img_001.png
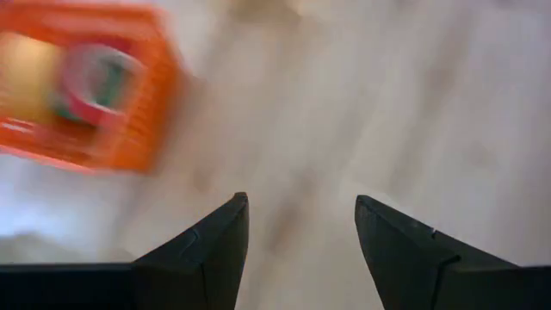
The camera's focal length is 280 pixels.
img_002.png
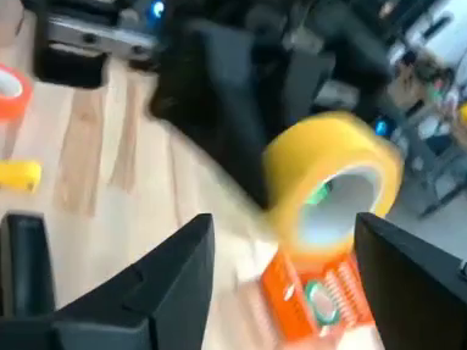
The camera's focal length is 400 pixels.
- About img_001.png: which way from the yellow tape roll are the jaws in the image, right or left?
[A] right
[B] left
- A
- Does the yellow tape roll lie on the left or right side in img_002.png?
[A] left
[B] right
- B
